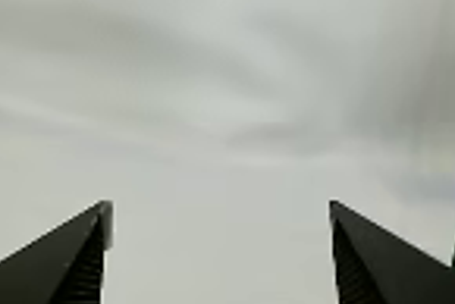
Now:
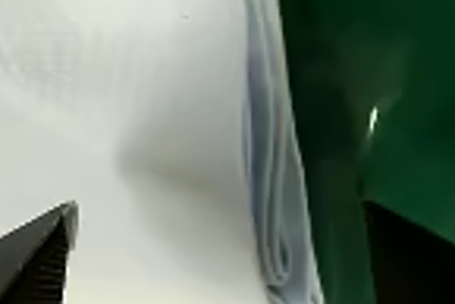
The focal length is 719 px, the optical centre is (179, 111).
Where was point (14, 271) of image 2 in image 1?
on the gripper
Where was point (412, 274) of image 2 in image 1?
on the gripper
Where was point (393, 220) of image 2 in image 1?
on the gripper
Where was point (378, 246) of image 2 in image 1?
on the gripper
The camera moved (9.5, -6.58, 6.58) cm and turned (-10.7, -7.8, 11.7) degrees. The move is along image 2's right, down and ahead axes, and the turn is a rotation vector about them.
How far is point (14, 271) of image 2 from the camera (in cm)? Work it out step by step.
Same point in image 1: it moves with the camera, so can't triangulate
Depth ≈ 13.0 cm
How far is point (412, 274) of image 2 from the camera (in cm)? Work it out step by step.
Same point in image 1: it moves with the camera, so can't triangulate
Depth ≈ 13.4 cm
